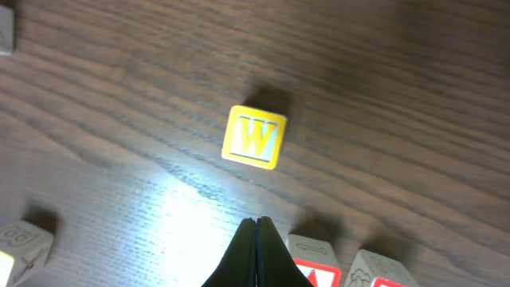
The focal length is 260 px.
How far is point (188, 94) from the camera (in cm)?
17.0
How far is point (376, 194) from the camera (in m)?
0.17
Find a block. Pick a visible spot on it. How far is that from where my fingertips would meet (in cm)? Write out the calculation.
Where the fingertips would meet: pixel (252, 237), depth: about 9.5 cm
Block: pixel (256, 126), depth: about 14.0 cm
Forward = object depth - fingertip depth = 14.0 - 9.5 = 4.5 cm
Right of the fingertips: about 0.2 cm
Down from the fingertips: about -4.3 cm
Distance = sqrt(forward^2 + right^2 + down^2) = sqrt(4.5^2 + 0.2^2 + (-4.3)^2) = 6.2 cm
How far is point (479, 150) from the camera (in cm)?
16.0
